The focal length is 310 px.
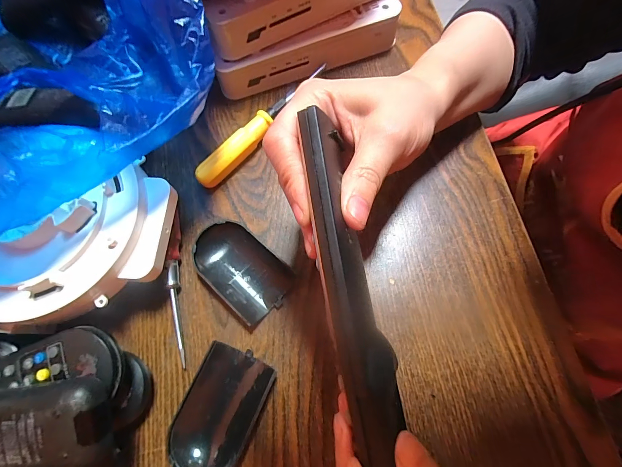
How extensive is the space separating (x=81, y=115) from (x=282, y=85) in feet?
0.555

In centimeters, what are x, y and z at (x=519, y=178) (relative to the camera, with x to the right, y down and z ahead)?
(25.0, -6.5, 37.2)

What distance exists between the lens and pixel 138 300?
243mm

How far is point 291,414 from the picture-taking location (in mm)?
207

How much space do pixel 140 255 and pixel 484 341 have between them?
0.815 feet

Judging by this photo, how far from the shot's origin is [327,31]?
278 mm

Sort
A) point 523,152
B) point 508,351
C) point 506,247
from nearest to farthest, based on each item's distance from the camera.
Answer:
point 508,351 → point 506,247 → point 523,152

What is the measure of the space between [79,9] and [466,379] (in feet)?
1.536

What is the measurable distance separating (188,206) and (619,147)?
0.315m

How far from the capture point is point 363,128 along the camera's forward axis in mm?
154

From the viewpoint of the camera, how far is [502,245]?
9.45 inches

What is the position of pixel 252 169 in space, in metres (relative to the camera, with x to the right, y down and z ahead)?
(-0.053, -0.056, 0.274)

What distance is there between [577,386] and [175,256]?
11.80 inches

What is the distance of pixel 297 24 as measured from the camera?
27.1cm

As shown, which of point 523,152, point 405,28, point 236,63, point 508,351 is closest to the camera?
point 508,351

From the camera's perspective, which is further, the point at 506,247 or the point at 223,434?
the point at 506,247

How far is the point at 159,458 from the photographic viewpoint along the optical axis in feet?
0.657

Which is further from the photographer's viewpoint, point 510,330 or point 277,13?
point 277,13

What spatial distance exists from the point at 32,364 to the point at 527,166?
49.3cm

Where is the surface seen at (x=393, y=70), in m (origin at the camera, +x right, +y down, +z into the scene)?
(0.079, -0.157, 0.301)

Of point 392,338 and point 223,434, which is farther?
point 392,338

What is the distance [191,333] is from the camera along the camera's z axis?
0.227m

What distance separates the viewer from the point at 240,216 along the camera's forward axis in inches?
10.17
